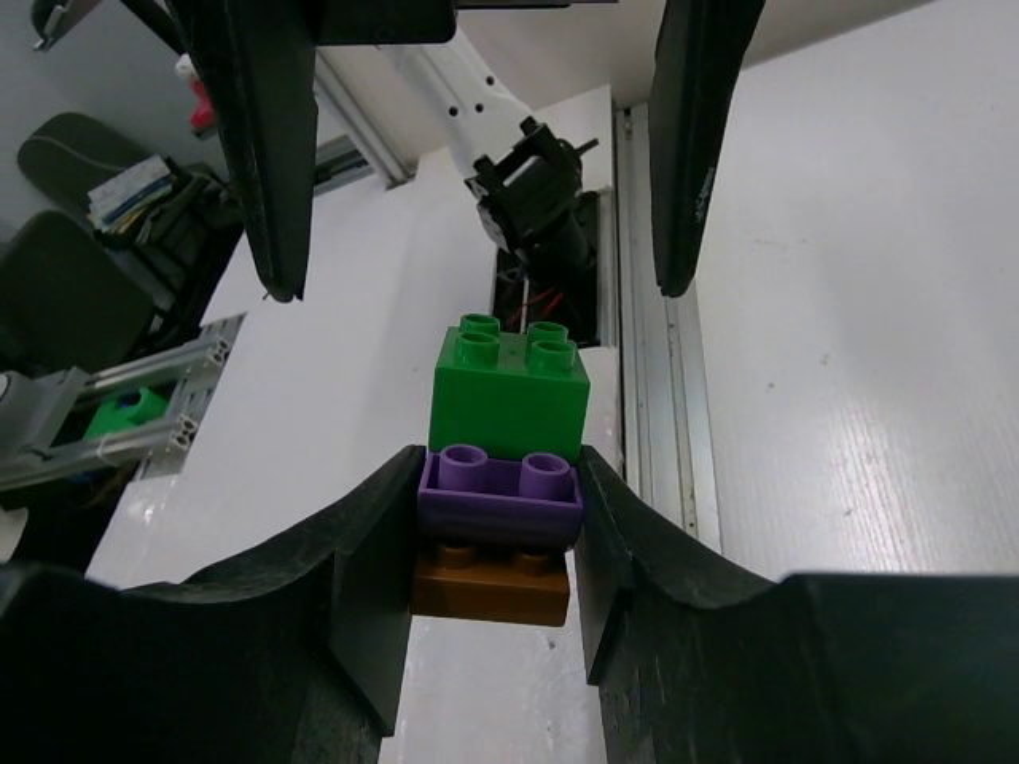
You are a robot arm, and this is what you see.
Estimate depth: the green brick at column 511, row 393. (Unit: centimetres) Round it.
13
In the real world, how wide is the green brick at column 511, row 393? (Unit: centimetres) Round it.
3
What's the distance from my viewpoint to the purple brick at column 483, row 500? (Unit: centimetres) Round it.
12
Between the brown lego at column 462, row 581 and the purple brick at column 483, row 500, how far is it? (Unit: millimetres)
18
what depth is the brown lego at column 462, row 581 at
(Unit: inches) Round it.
5
